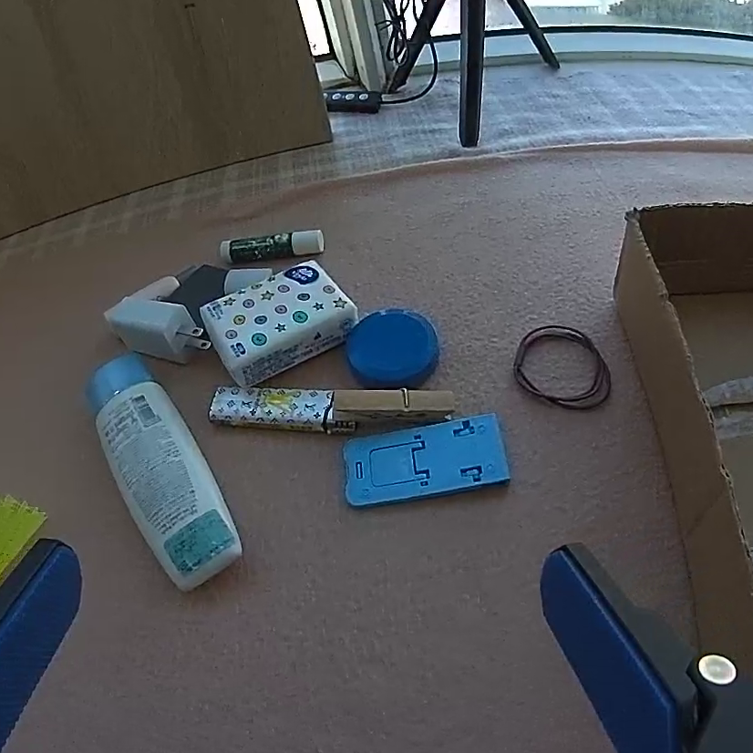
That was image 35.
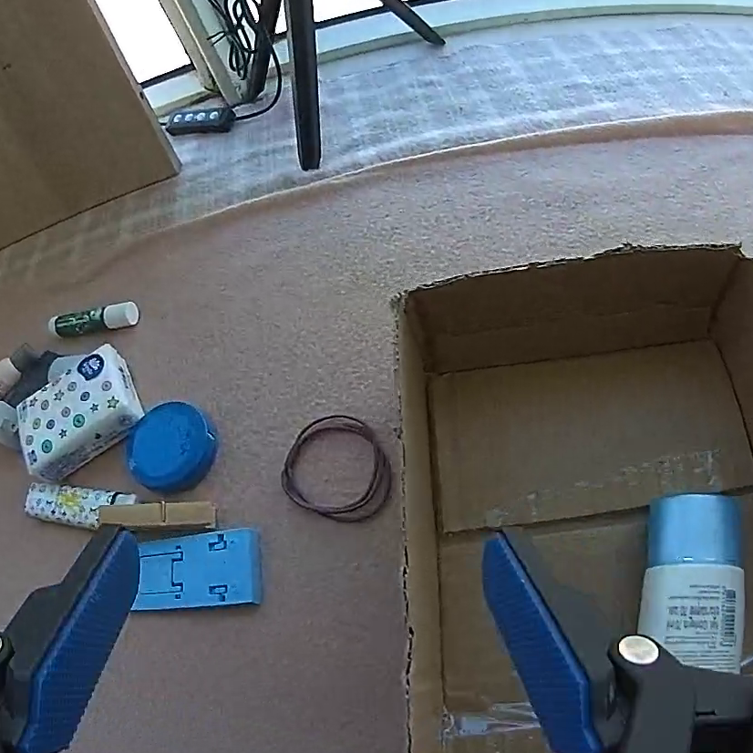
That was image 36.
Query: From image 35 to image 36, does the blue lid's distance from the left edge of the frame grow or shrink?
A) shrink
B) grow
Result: A) shrink
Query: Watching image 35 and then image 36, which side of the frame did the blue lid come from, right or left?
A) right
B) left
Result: A) right
